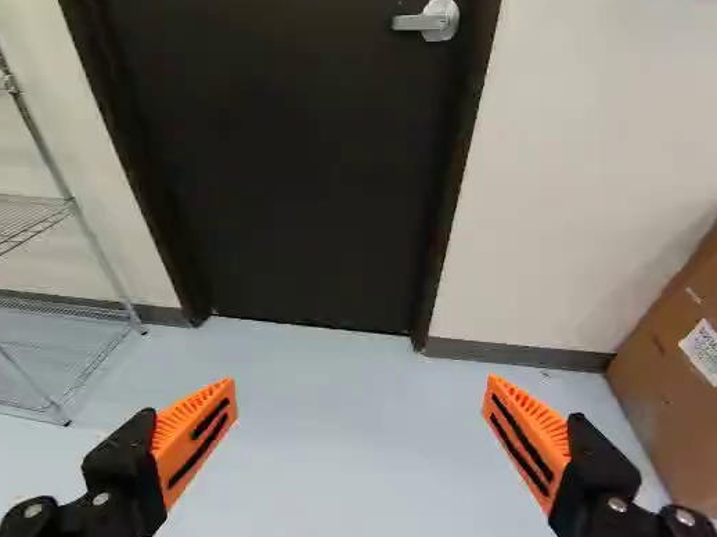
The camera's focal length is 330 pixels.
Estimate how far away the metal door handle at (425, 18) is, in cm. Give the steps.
Physical span ≈ 14.0 cm
Opposite edges: (393, 18), (458, 18)
Apparent span = 458 − 393 = 65 px
Depth = focal length × physical span ÷ apparent span = 330 × 14.0 ÷ 65 = 71.1 cm
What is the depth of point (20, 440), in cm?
98.3
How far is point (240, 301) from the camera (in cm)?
135.1
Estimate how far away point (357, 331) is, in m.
1.364
